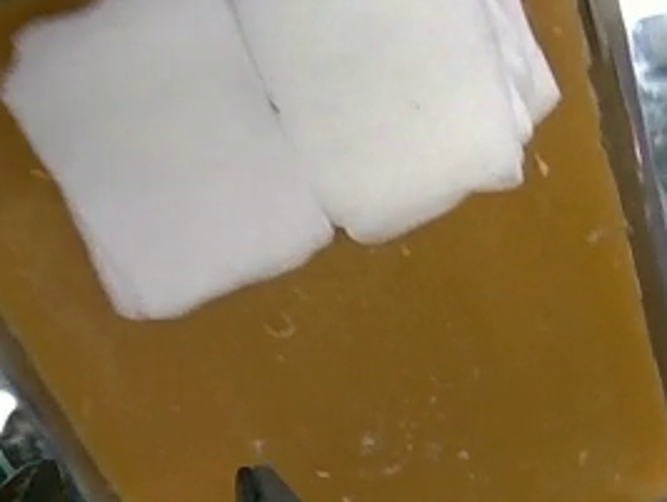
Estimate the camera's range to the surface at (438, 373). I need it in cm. 27.5 centimeters
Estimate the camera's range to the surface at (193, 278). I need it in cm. 22.8 centimeters
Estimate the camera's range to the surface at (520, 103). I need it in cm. 23.6 centimeters
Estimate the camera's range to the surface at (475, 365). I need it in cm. 27.8 centimeters
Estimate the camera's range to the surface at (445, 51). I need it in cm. 22.3 centimeters
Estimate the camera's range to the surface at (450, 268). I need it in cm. 26.4 centimeters
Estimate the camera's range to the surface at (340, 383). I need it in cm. 26.6 centimeters
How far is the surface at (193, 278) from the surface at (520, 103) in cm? 8.4 centimeters
